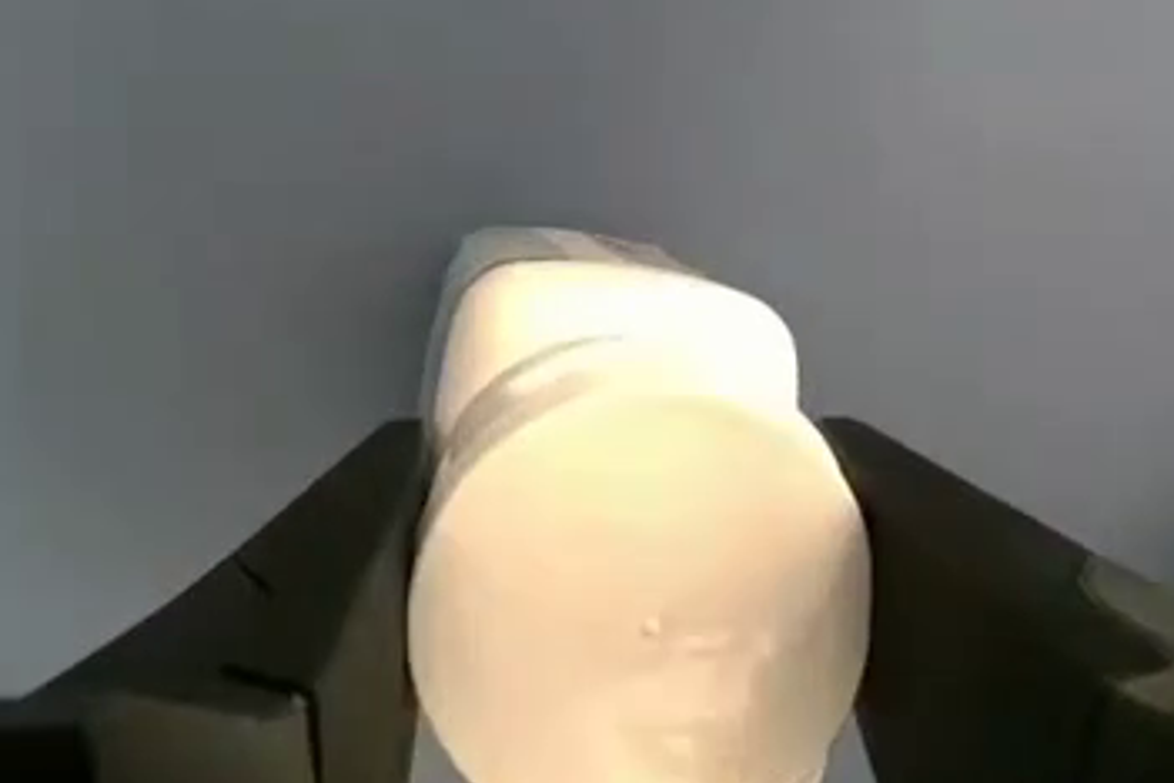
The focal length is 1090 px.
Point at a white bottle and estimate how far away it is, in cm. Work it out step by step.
Position in the image: (640, 567)
Edges: (425, 525), (868, 561)
Apparent size = √((868 − 425)² + (561 − 525)²) = 444 px
Real size ≈ 3.6 cm
Depth = focal length × real size / apparent size = 1090 × 3.6 / 444 = 8.8 cm
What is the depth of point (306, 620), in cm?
6.6
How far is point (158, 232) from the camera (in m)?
0.163
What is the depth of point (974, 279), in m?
0.183
